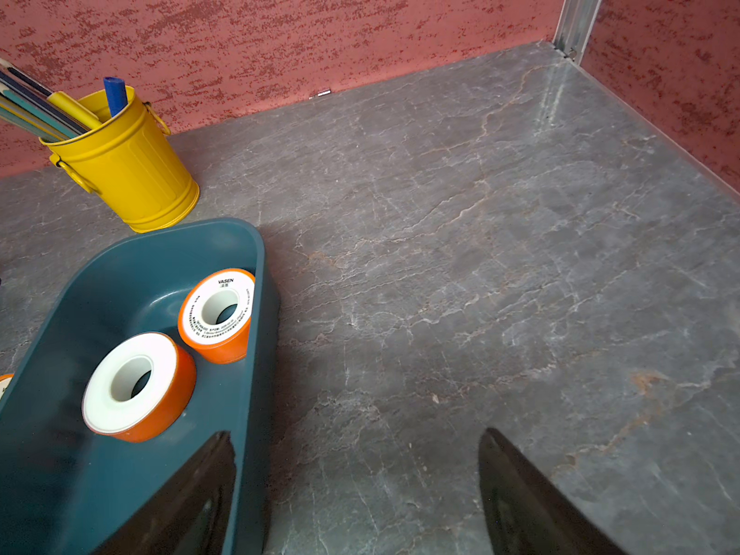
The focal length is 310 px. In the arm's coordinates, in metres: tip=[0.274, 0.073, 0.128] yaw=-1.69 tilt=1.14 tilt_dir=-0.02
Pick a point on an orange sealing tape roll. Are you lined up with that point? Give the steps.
Orange sealing tape roll: at (127, 401)
Where the gripper would land if it went straight down: (392, 491)
Error right in the image ≈ -0.178 m
Error up in the image ≈ 0.047 m
Image right, in the arm's axes = (cos(yaw), sin(yaw)) = (cos(-1.69), sin(-1.69)) = (-0.119, -0.993)
Image up, in the arm's axes = (-sin(yaw), cos(yaw)) = (0.993, -0.119)
Move = error right × image right + error up × image up = -0.178 × (-0.119, -0.993) + 0.047 × (0.993, -0.119) = (0.068, 0.171) m
Target = tip + move = (0.274, 0.073) + (0.068, 0.171) = (0.342, 0.244) m
Distance to move = √(0.068² + 0.171²) = 0.184 m
Lined up (within 0.02 m)? 0.184 ≥ 0.02, so no
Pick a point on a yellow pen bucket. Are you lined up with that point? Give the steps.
Yellow pen bucket: at (121, 160)
Where the gripper would land if it went straight down: (392, 491)
Error right in the image ≈ -0.236 m
Error up in the image ≈ 0.246 m
Image right, in the arm's axes = (cos(yaw), sin(yaw)) = (cos(-1.69), sin(-1.69)) = (-0.119, -0.993)
Image up, in the arm's axes = (-sin(yaw), cos(yaw)) = (0.993, -0.119)
Move = error right × image right + error up × image up = -0.236 × (-0.119, -0.993) + 0.246 × (0.993, -0.119) = (0.272, 0.205) m
Target = tip + move = (0.274, 0.073) + (0.272, 0.205) = (0.546, 0.278) m
Distance to move = √(0.272² + 0.205²) = 0.341 m
Lined up (within 0.02 m)? 0.341 ≥ 0.02, so no
